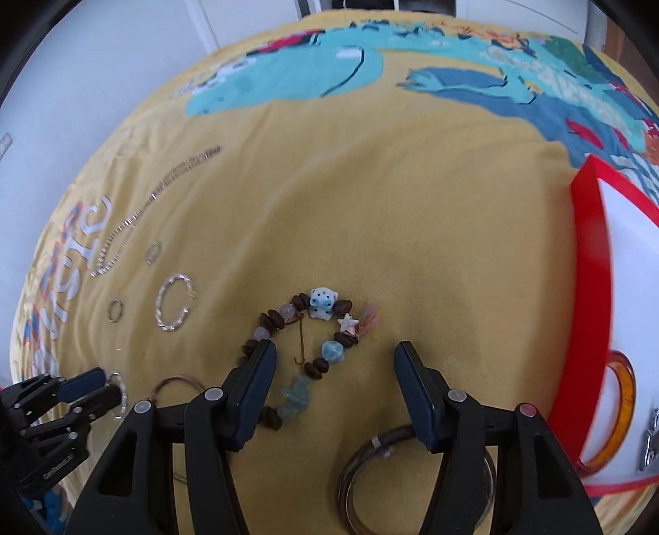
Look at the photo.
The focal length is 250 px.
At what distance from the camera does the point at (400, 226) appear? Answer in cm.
13.5

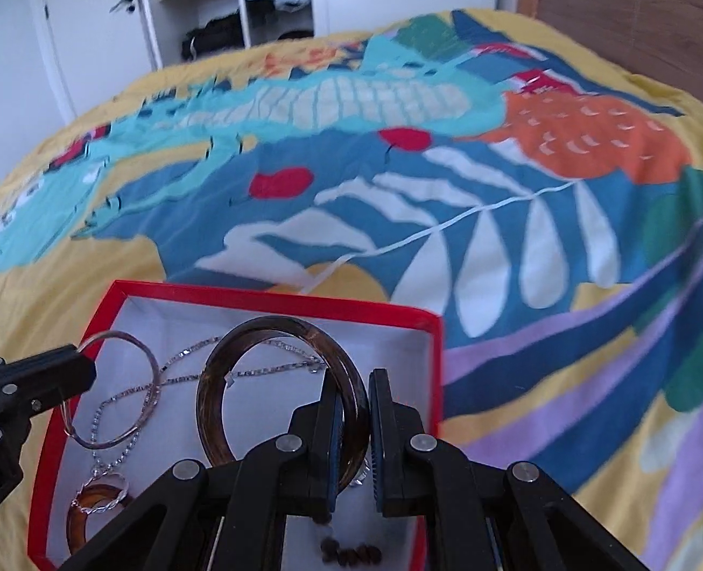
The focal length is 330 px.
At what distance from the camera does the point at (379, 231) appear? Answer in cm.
23.2

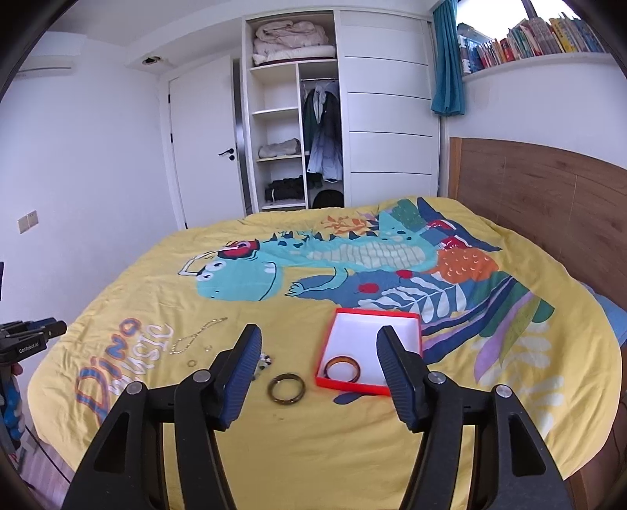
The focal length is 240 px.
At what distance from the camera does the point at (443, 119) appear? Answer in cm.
138.3

